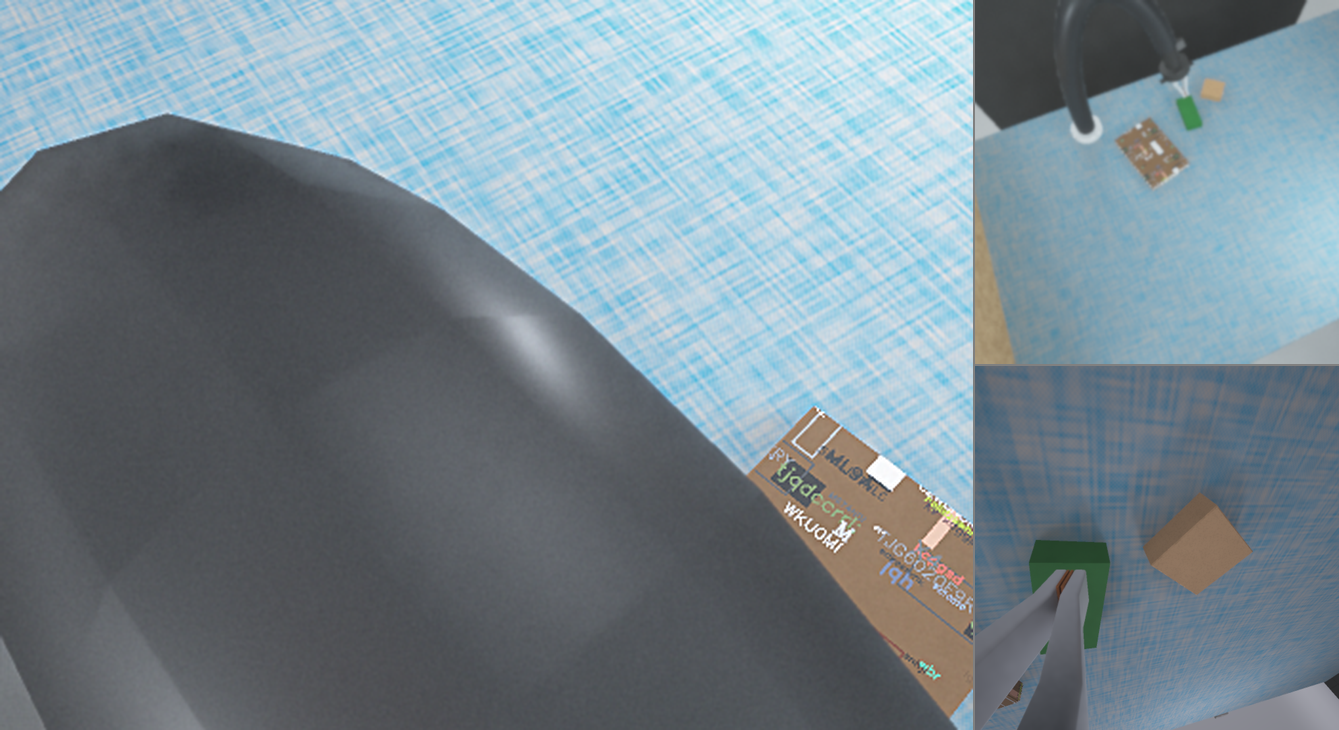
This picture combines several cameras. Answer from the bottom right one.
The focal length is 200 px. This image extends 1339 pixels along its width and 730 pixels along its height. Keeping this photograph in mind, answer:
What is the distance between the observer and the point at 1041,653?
0.525ft

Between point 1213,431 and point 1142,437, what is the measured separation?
0.150 feet

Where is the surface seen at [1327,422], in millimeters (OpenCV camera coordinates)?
(115, -86, 148)

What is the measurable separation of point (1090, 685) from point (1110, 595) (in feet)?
0.630

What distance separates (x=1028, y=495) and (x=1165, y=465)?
0.281 feet

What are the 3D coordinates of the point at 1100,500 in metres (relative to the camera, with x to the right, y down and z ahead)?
(-0.038, -0.031, 0.125)

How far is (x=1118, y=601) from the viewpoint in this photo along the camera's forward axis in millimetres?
189

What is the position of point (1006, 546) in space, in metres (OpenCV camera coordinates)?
(-0.101, -0.001, 0.122)

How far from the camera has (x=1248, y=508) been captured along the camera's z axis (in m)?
0.172

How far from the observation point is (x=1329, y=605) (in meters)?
0.358

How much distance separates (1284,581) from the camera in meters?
0.264

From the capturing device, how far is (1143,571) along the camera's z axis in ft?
0.578

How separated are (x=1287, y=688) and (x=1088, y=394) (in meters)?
0.941

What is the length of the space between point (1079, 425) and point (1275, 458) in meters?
0.135

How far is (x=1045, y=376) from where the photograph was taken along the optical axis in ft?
0.276

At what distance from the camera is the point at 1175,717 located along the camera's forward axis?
52.8cm

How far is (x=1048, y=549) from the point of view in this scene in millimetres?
121
